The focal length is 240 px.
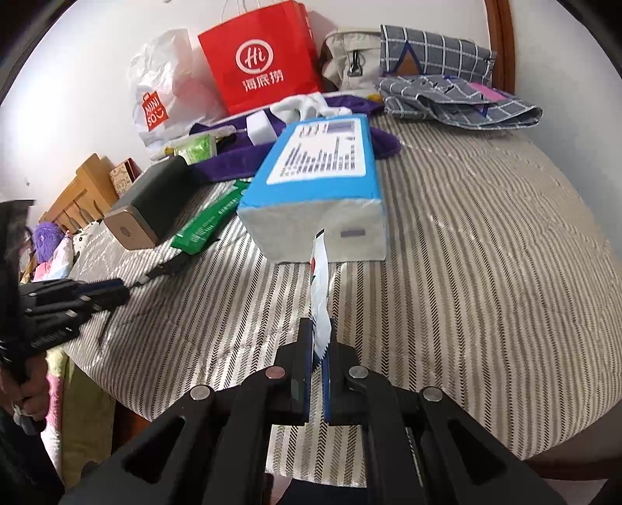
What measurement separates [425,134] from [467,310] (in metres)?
0.275

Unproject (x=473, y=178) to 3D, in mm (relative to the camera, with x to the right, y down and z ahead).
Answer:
(171, -92, 207)

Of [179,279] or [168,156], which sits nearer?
[179,279]

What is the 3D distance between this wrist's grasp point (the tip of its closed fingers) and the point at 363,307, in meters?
0.037

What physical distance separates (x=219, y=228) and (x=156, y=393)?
169 mm

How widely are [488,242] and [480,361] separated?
9.7 cm

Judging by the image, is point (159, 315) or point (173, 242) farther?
point (173, 242)

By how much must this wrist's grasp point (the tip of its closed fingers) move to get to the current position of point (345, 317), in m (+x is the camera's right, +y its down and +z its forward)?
(0.017, -0.003, 0.019)

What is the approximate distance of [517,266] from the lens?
13.8 cm

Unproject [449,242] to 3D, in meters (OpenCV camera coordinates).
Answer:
(0.103, -0.017, 0.165)

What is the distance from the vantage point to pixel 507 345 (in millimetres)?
109

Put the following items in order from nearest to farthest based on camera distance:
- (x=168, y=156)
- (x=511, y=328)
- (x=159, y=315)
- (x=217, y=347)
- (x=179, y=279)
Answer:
1. (x=511, y=328)
2. (x=217, y=347)
3. (x=159, y=315)
4. (x=179, y=279)
5. (x=168, y=156)

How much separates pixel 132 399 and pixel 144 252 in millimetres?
181

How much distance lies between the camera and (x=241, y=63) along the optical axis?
371 millimetres

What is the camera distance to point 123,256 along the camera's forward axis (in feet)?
0.841

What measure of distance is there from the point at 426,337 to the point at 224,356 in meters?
0.132

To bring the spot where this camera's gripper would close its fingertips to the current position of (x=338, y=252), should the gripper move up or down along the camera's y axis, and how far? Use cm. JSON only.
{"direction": "up", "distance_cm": 4.4}

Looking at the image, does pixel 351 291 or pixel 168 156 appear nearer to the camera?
pixel 351 291

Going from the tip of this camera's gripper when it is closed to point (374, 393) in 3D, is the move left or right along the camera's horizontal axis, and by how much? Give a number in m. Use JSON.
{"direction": "right", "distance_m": 0.017}

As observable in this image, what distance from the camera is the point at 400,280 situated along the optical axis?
0.155 m

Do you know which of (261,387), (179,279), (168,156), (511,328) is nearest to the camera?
(261,387)

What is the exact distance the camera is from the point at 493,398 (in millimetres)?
93

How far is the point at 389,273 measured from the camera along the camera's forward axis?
161 mm

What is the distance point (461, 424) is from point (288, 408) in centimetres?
5.5

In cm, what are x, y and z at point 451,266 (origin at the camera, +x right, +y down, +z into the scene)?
(9.7, 0.2, 15.2)

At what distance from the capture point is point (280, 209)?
137 millimetres

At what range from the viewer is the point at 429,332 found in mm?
130
